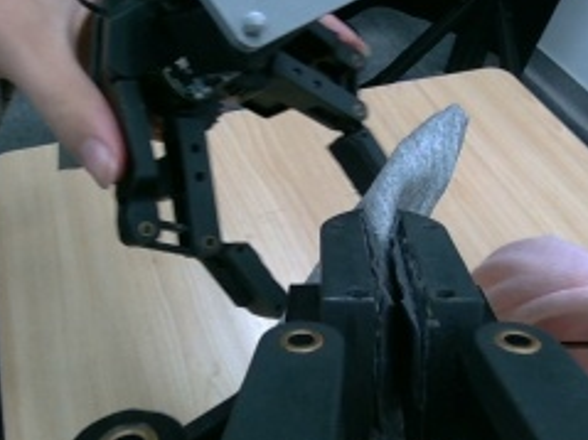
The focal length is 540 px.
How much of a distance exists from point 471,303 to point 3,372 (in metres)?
0.387

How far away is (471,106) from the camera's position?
0.611 meters

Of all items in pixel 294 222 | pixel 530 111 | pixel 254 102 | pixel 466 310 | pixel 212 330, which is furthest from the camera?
pixel 530 111

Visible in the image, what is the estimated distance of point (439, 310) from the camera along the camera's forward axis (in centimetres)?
7.5

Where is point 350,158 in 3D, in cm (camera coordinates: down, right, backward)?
(-2.8, 2.6, -23.9)

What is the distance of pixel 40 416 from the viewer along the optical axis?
359 mm

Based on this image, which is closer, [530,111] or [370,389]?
[370,389]

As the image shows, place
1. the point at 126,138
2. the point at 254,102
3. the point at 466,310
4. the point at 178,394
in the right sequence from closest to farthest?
the point at 466,310 → the point at 126,138 → the point at 254,102 → the point at 178,394

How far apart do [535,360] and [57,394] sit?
0.372 metres

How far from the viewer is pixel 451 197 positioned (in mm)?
512

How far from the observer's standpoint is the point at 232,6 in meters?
0.151

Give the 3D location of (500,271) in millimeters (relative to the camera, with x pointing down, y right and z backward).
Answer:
(27, 106, -267)

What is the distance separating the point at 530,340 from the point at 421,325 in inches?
0.60

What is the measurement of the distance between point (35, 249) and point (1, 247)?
0.027 metres

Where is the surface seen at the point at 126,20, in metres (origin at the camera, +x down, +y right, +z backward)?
(-0.065, -0.054, -0.179)

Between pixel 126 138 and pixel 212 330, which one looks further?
pixel 212 330

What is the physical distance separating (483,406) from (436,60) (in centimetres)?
182.2

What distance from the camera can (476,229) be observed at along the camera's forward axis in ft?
1.601

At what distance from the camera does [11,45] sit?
186mm

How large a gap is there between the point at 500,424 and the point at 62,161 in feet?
1.690

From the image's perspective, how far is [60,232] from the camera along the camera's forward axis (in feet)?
1.496

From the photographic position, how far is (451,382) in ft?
0.249
